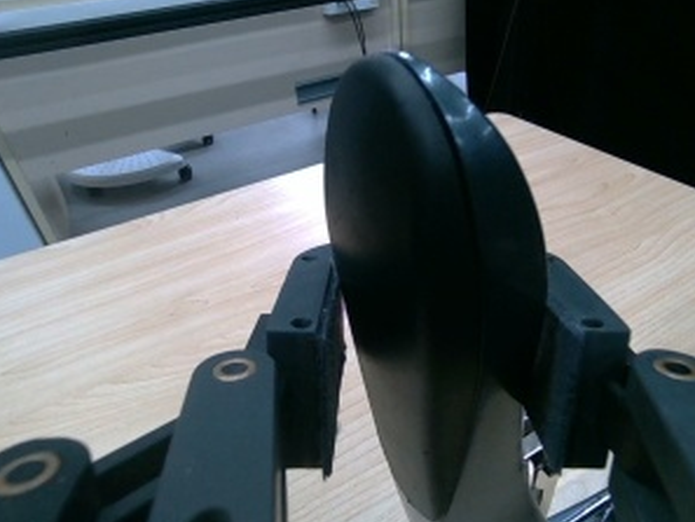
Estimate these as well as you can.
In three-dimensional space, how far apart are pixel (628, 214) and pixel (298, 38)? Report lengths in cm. 125.4 cm
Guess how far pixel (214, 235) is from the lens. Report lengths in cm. 52.2 cm
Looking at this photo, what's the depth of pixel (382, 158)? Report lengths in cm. 7.8 cm
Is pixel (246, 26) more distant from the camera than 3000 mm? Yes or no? no
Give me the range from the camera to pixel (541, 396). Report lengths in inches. 3.2 in
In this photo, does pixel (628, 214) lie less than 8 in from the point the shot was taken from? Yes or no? no
